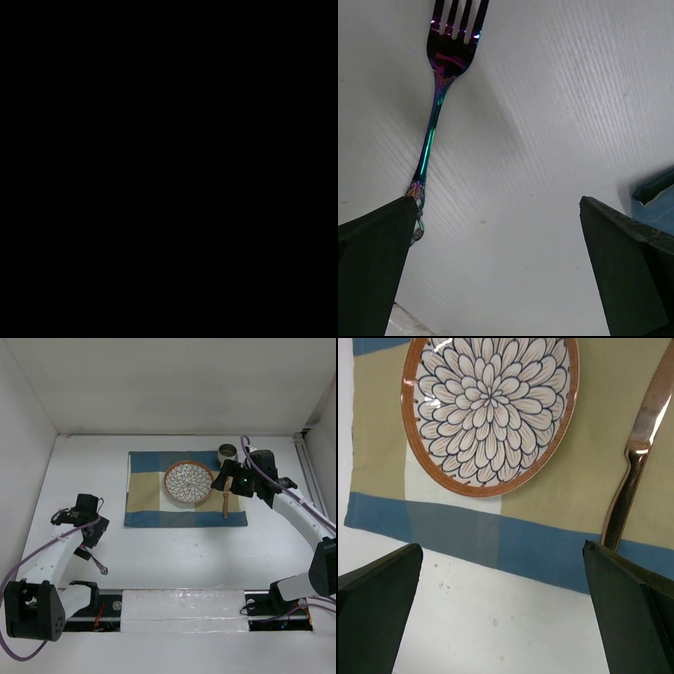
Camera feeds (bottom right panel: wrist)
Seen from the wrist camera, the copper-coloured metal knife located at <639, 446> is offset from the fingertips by 113 millimeters right.
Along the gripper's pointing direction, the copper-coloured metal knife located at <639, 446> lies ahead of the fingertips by 113 millimeters.
